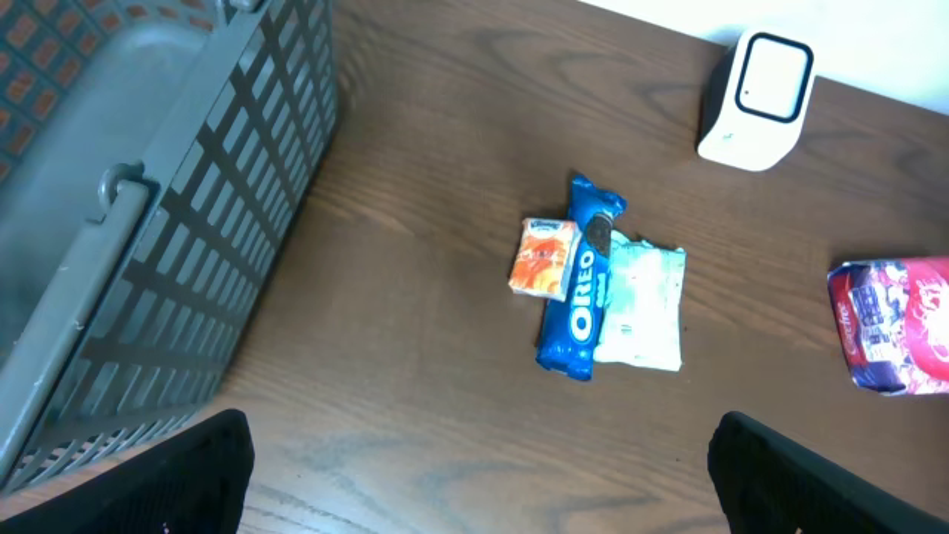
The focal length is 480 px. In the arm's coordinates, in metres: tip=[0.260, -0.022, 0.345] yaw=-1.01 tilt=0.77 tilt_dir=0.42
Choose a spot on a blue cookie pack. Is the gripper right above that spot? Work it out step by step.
Blue cookie pack: pixel (574, 316)
Where the gripper would land: (419, 420)
Gap right in the picture ≈ 0.135 m
Gap up in the picture ≈ 0.092 m
Picture right, in the arm's axes = (cos(yaw), sin(yaw)) = (cos(-1.01), sin(-1.01)) = (0.532, -0.847)
Picture up, in the arm's axes = (-sin(yaw), cos(yaw)) = (0.847, 0.532)
Move = gap right × picture right + gap up × picture up = 0.135 × (0.532, -0.847) + 0.092 × (0.847, 0.532) = (0.150, -0.065) m
Target = tip + move = (0.260, -0.022) + (0.150, -0.065) = (0.410, -0.087) m
Length of the move = √(0.150² + (-0.065)²) = 0.163 m
Lined up (within 0.02 m)? 0.163 ≥ 0.02, so no
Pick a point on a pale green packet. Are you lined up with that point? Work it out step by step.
Pale green packet: pixel (647, 267)
Where the gripper would land: (419, 420)
Gap right in the picture ≈ 0.206 m
Gap up in the picture ≈ 0.140 m
Picture right, in the arm's axes = (cos(yaw), sin(yaw)) = (cos(-1.01), sin(-1.01)) = (0.532, -0.847)
Picture up, in the arm's axes = (-sin(yaw), cos(yaw)) = (0.847, 0.532)
Move = gap right × picture right + gap up × picture up = 0.206 × (0.532, -0.847) + 0.140 × (0.847, 0.532) = (0.228, -0.100) m
Target = tip + move = (0.260, -0.022) + (0.228, -0.100) = (0.488, -0.122) m
Length of the move = √(0.228² + (-0.100)²) = 0.249 m
Lined up (within 0.02 m)? 0.249 ≥ 0.02, so no
